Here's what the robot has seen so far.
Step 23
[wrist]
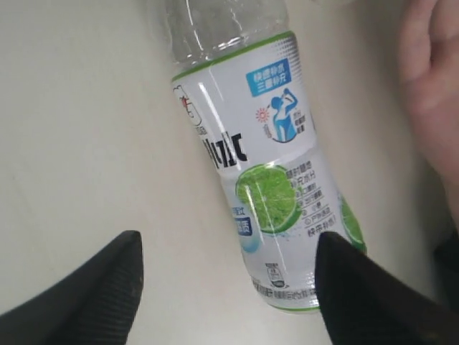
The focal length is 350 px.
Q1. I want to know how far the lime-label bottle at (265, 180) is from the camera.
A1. 6.9 inches

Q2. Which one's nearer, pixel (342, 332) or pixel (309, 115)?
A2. pixel (342, 332)

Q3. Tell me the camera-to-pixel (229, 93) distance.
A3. 6.4 inches

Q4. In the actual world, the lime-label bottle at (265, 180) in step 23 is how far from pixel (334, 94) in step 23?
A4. 4.0 inches

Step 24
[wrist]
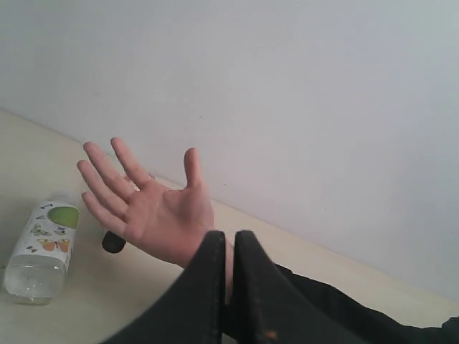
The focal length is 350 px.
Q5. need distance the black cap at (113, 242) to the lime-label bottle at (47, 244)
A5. 3.6 inches

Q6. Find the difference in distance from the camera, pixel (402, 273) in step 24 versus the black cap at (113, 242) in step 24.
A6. 9.2 inches

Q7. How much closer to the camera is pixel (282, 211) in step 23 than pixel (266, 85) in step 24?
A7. 19.1 inches

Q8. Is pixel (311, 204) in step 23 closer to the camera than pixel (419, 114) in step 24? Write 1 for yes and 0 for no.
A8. 1

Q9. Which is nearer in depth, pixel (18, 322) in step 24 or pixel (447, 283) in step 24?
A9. pixel (18, 322) in step 24

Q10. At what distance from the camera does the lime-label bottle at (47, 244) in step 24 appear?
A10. 16.3 inches

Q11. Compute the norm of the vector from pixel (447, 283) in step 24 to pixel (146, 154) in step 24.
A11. 26.3 inches

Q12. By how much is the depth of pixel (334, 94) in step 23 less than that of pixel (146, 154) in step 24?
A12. 21.3 inches

